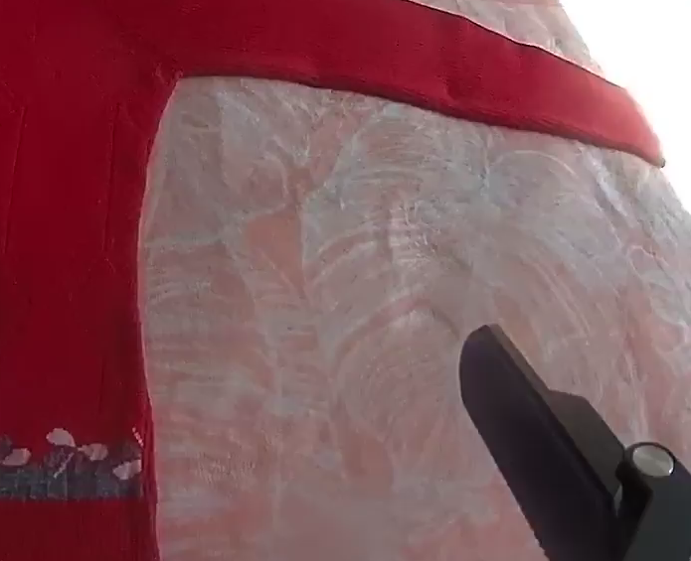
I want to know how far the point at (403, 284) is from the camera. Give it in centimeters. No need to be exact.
36 centimeters
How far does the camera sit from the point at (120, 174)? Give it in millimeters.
335 millimeters
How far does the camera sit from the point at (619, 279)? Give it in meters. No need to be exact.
0.42 meters
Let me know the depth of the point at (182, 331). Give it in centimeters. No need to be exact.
31 centimeters
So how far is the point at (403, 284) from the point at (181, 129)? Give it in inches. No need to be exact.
7 inches
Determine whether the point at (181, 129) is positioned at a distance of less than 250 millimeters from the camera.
no
